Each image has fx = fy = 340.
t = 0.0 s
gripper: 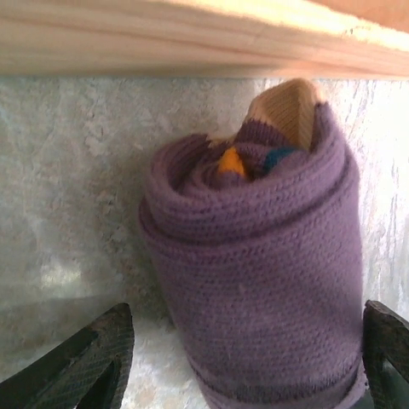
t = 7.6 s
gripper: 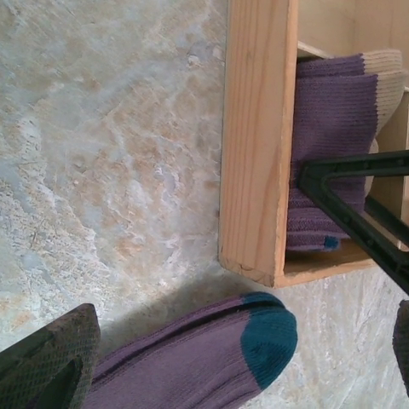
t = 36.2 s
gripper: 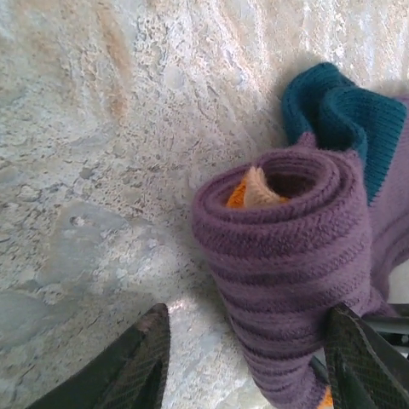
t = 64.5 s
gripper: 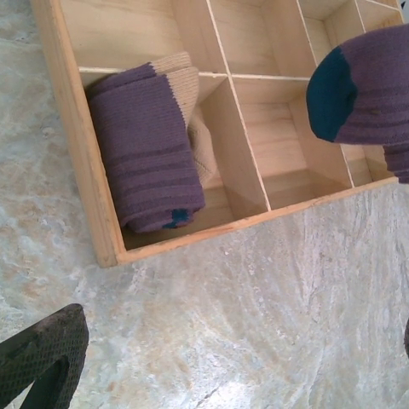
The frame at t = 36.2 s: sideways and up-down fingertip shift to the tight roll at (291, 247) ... right by 0.010 m; up by 0.029 m
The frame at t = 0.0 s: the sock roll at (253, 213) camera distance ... 0.072 m
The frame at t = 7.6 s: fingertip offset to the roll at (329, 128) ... right by 0.041 m; up by 0.031 m; forward by 0.095 m
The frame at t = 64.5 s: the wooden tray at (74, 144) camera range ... 0.203 m
